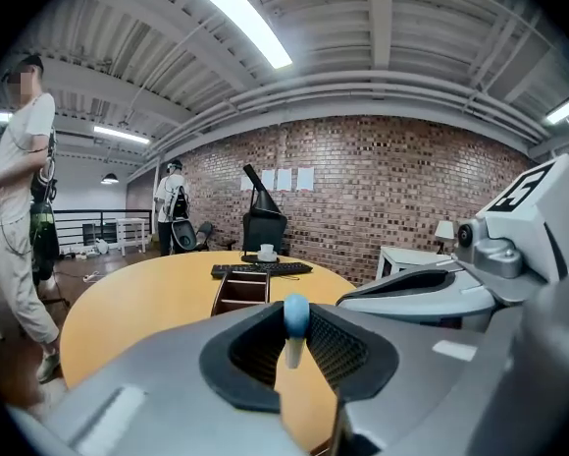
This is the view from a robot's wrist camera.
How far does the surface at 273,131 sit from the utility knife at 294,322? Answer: Between the utility knife at 294,322 and the surface at 273,131, the distance is 2.46 m.
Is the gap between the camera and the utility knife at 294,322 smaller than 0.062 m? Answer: no
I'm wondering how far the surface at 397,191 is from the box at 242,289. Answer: The distance from the box at 242,289 to the surface at 397,191 is 1.83 m.
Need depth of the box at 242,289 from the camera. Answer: The box at 242,289 sits 0.31 m from the camera.
